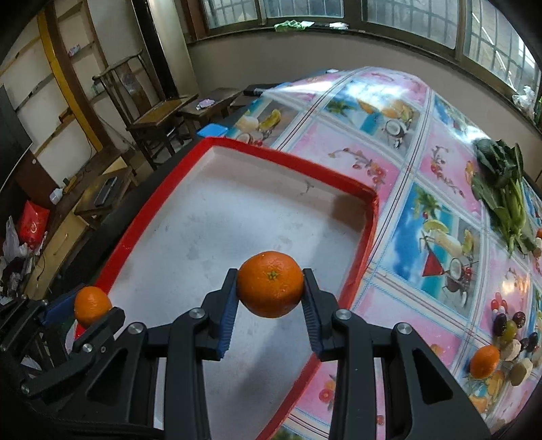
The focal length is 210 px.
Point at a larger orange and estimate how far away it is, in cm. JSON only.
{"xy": [270, 278], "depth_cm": 9.5}
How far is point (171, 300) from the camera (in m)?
0.158
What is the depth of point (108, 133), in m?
1.263
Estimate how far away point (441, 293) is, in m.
0.135
